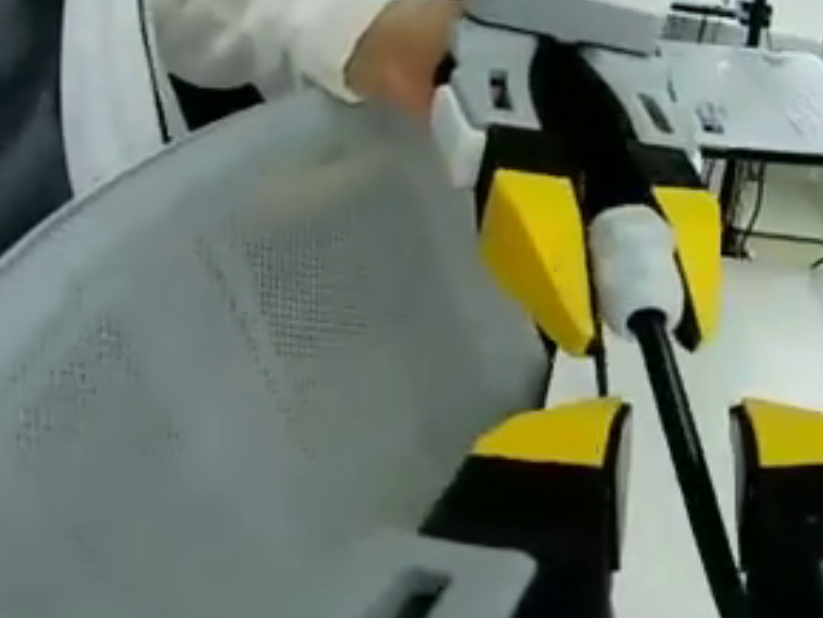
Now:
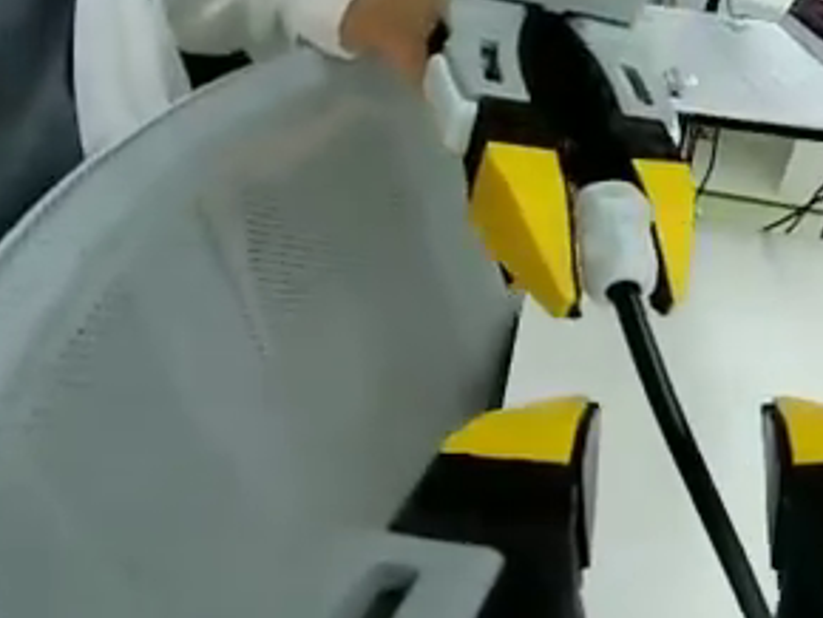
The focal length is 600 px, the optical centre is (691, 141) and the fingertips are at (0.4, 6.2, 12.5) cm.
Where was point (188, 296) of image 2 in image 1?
[190, 334]
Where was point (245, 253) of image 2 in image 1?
[254, 295]
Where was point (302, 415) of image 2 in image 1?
[315, 458]
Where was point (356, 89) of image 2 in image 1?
[364, 132]
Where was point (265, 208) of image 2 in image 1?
[273, 251]
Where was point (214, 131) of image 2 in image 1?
[213, 170]
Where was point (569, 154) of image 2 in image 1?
[583, 182]
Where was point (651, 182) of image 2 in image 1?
[672, 209]
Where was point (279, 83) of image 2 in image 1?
[283, 124]
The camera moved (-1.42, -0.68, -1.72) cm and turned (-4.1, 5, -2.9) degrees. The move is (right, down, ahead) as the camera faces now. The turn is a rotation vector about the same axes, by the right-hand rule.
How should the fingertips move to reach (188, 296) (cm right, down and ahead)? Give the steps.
Match in image 1: (190, 334)
Lens distortion: too large to triangulate
Depth by eye ≈ 16.6 cm
Right of the camera ≈ -19.6 cm
Down from the camera ≈ 6.0 cm
From the fingertips = (right, down, depth) − fingertips = (-19.6, 6.0, 16.6) − (0.4, 6.2, 12.5) = (-20.0, -0.2, 4.1) cm
Would the fingertips close on that exact spot? no
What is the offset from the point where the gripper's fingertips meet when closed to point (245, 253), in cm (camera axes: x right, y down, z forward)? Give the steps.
Match in image 1: (254, 295)
Lens distortion: too large to triangulate
Depth by eye ≈ 20.0 cm
Right of the camera ≈ -19.0 cm
Down from the camera ≈ 4.8 cm
From the fingertips = (right, down, depth) − fingertips = (-19.0, 4.8, 20.0) − (0.4, 6.2, 12.5) = (-19.4, -1.4, 7.5) cm
Would the fingertips close on that exact spot? no
